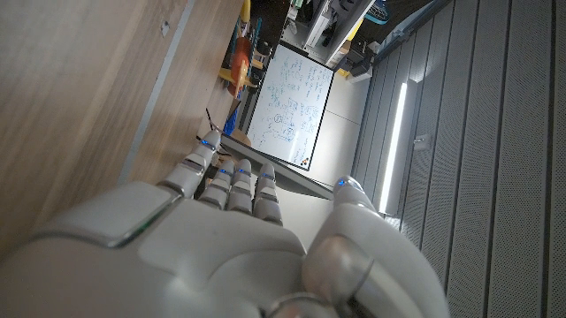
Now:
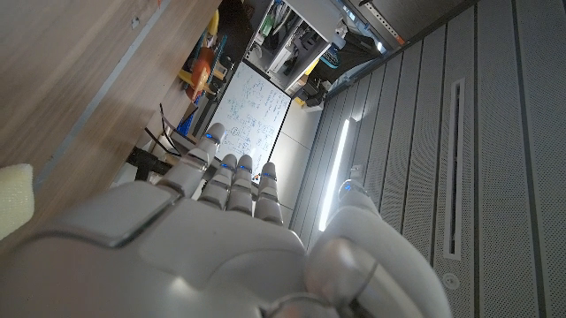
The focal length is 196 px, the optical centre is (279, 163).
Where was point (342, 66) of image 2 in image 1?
[393, 19]
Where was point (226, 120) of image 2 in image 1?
[269, 108]
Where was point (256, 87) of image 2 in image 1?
[295, 67]
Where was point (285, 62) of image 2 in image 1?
[323, 32]
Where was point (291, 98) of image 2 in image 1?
[333, 71]
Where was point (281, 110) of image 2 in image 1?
[324, 87]
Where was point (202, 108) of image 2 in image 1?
[244, 100]
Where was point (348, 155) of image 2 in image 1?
[408, 125]
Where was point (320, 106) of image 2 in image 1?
[368, 73]
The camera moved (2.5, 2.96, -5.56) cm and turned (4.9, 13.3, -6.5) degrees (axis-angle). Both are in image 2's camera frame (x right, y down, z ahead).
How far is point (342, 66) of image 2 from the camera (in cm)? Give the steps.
Same point in image 1: (393, 19)
Lens distortion: small, but non-square pixels can throw off triangulation
Depth by eye ~ 244.4 cm
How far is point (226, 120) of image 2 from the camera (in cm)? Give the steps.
Same point in image 1: (269, 108)
Lens distortion: small
Corrected for the turn = (269, 108) rotated by (-4.9, -13.3, 6.5) degrees = (228, 121)
Parallax in x = 228 - 226 = 2 px, too small to triangulate
Depth by eye ~ 213.2 cm
